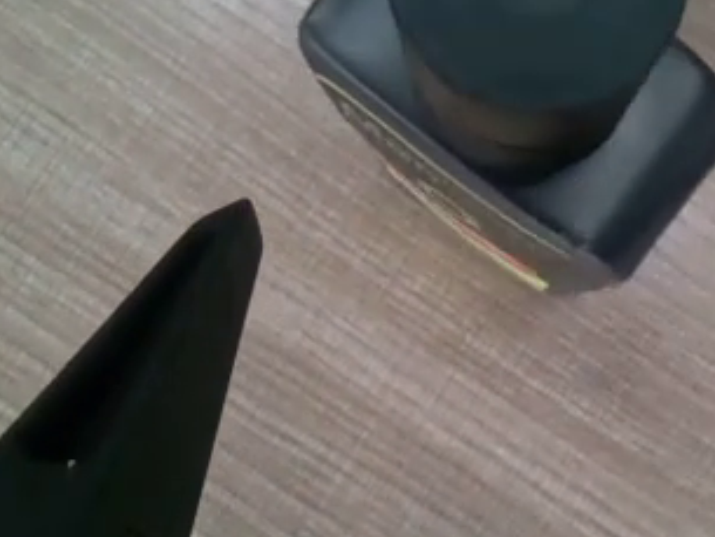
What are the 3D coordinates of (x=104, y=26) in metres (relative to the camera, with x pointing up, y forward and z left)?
(0.069, 0.233, 0.070)

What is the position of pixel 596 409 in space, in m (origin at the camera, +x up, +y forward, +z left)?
(-0.040, 0.208, -0.067)

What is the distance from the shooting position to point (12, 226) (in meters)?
0.24

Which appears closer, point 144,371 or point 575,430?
point 144,371

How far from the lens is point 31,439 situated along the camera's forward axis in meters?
0.08

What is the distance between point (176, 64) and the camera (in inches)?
9.04

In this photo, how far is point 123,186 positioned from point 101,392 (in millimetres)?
152

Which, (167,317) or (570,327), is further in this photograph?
(570,327)

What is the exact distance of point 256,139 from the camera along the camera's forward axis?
225mm

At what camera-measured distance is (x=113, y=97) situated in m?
0.23

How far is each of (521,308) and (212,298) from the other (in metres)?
0.12

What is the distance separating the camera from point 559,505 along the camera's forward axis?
0.21m

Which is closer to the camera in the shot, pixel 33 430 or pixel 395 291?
pixel 33 430

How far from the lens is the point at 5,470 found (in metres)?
0.08

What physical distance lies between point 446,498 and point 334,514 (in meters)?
0.03

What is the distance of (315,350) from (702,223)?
4.56 inches

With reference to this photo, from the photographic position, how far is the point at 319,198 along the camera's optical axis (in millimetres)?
222

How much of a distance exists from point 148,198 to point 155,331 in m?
0.14

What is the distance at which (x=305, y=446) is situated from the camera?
220mm

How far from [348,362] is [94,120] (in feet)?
0.33

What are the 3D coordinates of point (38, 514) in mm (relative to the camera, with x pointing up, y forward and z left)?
(-22, 74, 28)
